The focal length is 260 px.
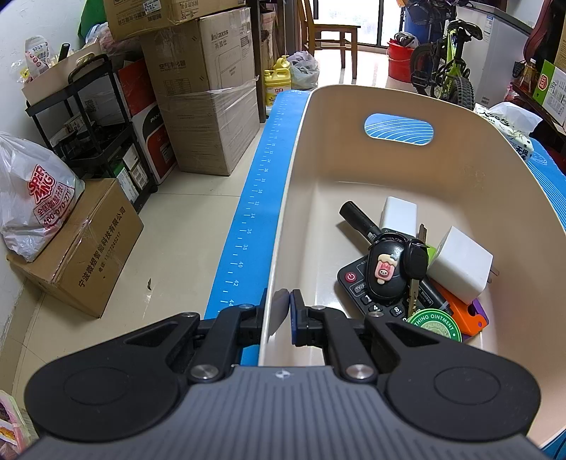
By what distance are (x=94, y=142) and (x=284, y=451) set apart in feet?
2.947

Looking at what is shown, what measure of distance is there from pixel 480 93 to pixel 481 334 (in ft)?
4.880

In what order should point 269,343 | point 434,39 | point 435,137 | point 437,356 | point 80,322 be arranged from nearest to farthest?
point 437,356 < point 269,343 < point 435,137 < point 80,322 < point 434,39

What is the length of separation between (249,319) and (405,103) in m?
0.256

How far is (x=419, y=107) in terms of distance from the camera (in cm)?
23.0

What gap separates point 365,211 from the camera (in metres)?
0.277

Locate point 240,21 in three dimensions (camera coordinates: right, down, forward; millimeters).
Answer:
(-162, -778, 744)

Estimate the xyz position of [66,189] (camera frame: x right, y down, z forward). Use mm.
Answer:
(-669, -128, 598)

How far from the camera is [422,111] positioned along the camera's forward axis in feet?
0.761

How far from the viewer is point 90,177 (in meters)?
0.740

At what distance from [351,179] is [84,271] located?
727 millimetres

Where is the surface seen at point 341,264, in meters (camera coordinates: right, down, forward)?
(0.052, 0.030, 0.237)

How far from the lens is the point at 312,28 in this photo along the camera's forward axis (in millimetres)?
1364

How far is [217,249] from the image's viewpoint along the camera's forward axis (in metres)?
0.827

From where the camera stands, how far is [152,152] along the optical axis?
91.8cm

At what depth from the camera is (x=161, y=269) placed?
775 millimetres

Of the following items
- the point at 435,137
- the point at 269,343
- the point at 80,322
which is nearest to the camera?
the point at 269,343

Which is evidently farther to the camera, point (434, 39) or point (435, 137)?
point (434, 39)

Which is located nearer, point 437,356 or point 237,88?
point 437,356

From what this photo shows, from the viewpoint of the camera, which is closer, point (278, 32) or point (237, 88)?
point (237, 88)

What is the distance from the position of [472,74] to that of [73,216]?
1.938 meters

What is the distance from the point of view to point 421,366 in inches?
2.15

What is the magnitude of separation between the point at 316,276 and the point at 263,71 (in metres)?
1.188
